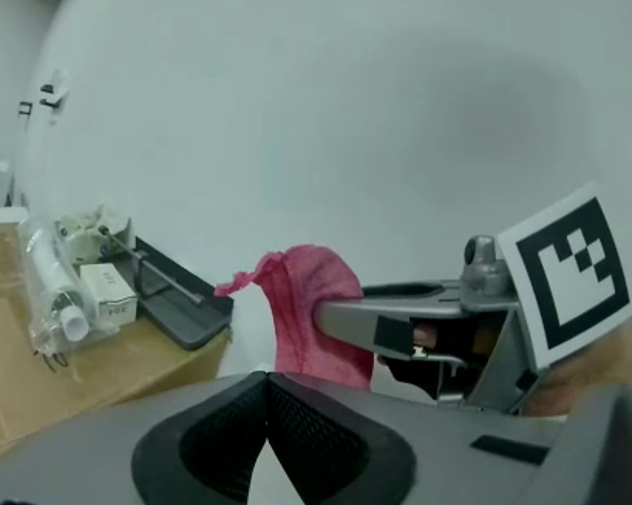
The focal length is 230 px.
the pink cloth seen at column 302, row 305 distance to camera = 7 in
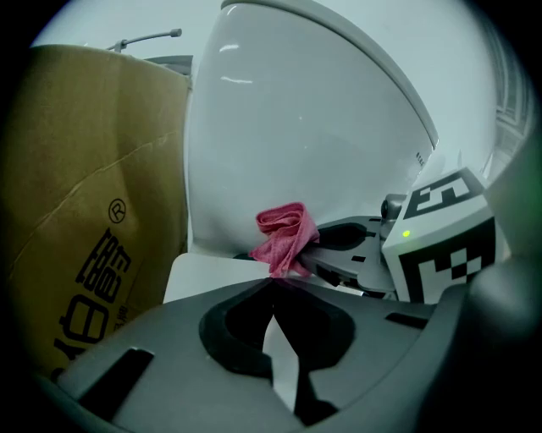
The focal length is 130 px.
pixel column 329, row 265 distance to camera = 4 in
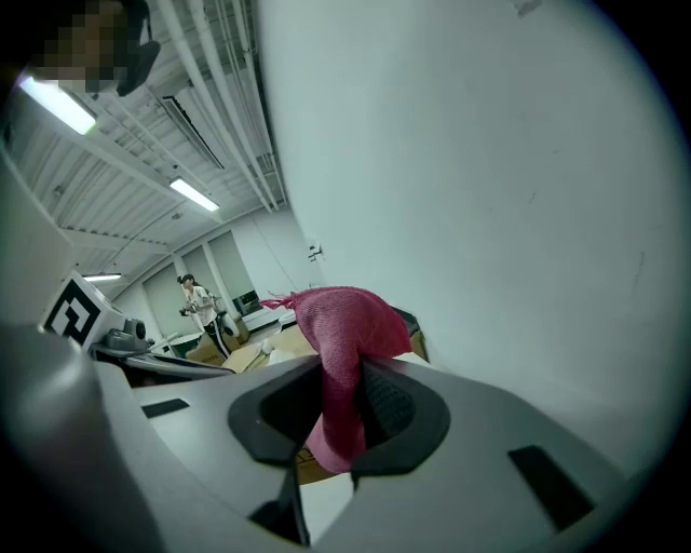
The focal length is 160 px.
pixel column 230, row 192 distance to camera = 101 in
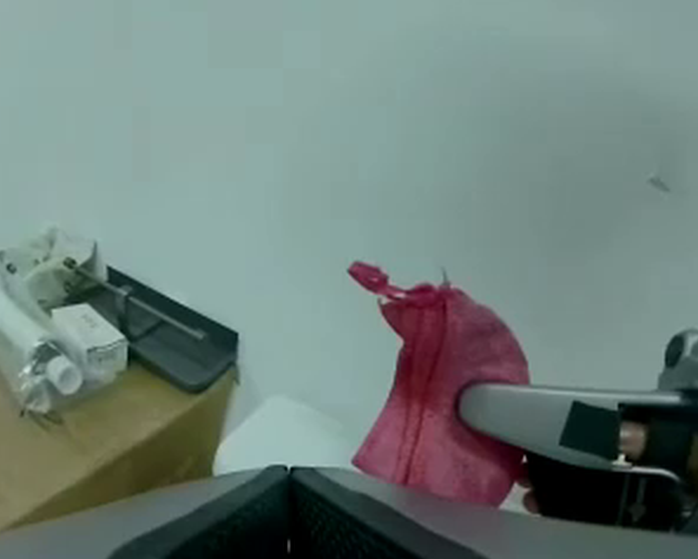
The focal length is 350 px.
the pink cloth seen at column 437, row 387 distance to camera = 7 in
